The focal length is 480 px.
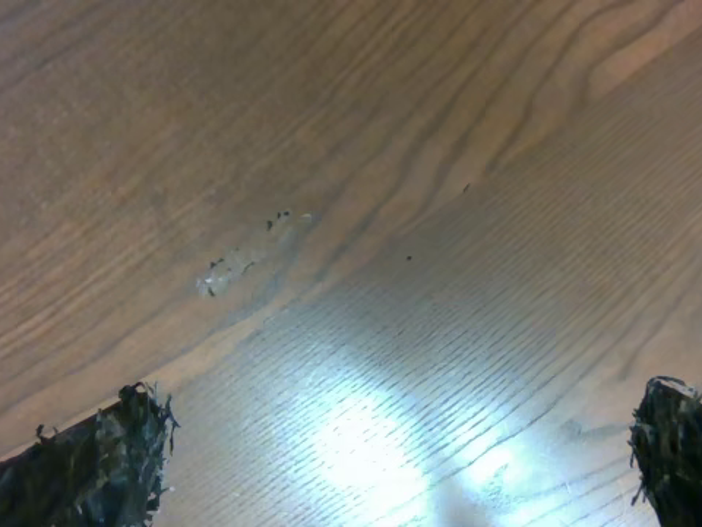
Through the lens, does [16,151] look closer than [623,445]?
Yes

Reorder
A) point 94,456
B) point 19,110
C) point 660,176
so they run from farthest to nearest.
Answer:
1. point 660,176
2. point 19,110
3. point 94,456

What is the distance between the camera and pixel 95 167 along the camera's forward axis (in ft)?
0.92

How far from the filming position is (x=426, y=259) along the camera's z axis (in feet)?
0.99

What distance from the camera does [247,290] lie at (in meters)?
0.30

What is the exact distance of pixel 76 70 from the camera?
0.27 m

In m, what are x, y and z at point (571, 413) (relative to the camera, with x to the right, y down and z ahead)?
(0.159, 0.108, 0.329)

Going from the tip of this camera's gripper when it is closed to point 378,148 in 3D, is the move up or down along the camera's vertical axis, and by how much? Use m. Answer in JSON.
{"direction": "up", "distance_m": 0.104}

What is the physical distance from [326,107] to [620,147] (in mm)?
190

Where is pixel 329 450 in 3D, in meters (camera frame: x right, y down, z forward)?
(-0.014, 0.126, 0.324)

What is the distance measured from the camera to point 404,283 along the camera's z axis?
0.30 meters

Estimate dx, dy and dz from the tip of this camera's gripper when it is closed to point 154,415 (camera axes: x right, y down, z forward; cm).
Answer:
(-4.6, -0.4, 0.3)

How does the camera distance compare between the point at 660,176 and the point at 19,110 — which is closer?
the point at 19,110

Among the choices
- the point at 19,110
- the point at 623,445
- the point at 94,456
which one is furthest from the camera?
the point at 623,445

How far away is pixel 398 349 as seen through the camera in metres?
0.31

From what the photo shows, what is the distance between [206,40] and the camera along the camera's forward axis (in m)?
0.27

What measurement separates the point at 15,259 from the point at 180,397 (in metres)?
0.12

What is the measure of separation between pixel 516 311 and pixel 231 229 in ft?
0.63

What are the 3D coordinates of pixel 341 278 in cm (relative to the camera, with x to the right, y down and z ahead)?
(-0.5, 1.0, 30.1)

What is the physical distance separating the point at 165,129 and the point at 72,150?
0.174 feet

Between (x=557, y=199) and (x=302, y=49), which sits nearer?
(x=302, y=49)

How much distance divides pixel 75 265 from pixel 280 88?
0.16m

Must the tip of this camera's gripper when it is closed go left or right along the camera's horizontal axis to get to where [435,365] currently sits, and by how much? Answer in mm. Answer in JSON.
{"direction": "right", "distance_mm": 50}

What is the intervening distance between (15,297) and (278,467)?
0.19m

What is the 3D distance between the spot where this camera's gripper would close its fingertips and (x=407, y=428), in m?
0.24

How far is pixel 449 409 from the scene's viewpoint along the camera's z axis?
32.3 cm

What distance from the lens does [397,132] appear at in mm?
285
